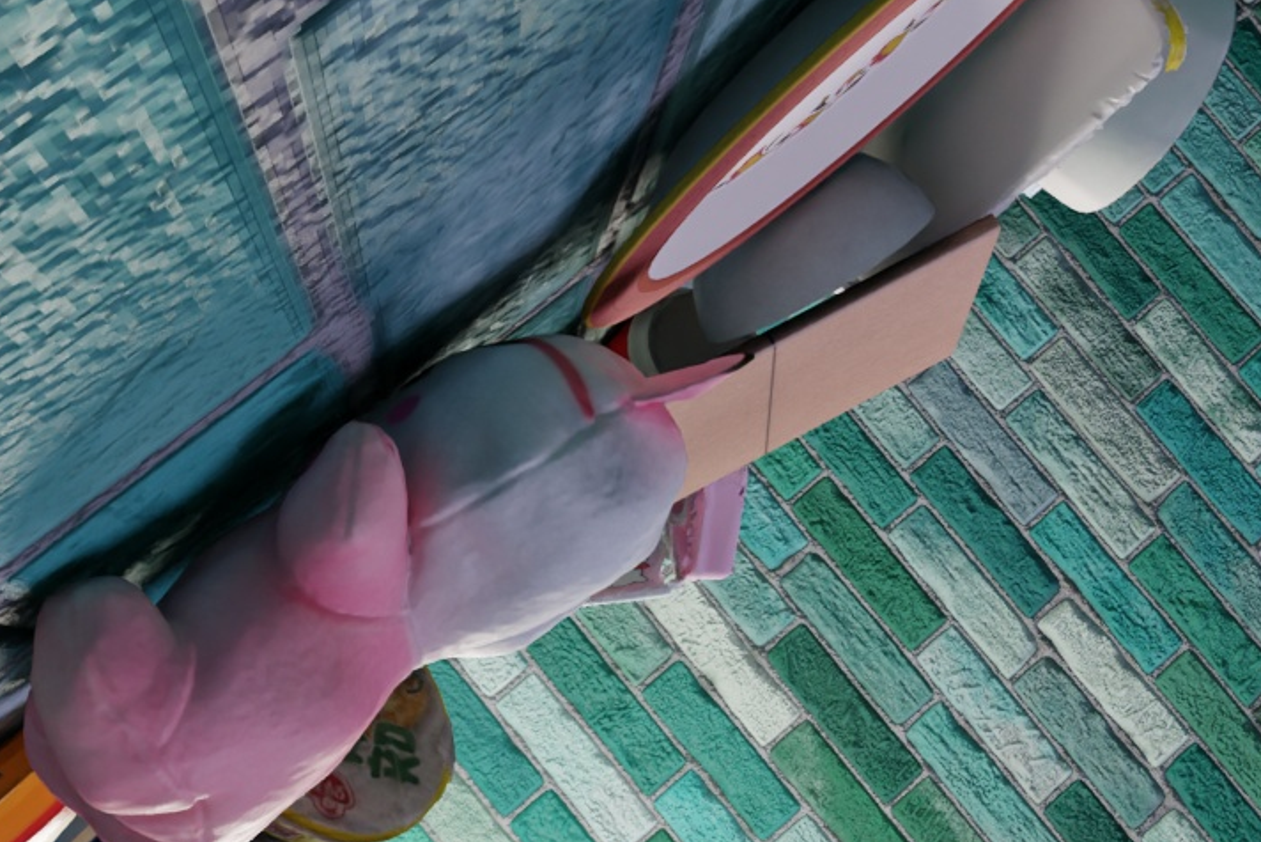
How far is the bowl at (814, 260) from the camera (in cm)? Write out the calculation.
Opposite edges: (704, 336), (910, 180)
Physical span ≈ 10.4 cm
Span in the image = √((910 − 704)² + (336 − 180)²) = 258 px
Focal length ≈ 1630 px
Depth = focal length × physical span / span in the image = 1630 × 10.4 / 258 = 65.7 cm
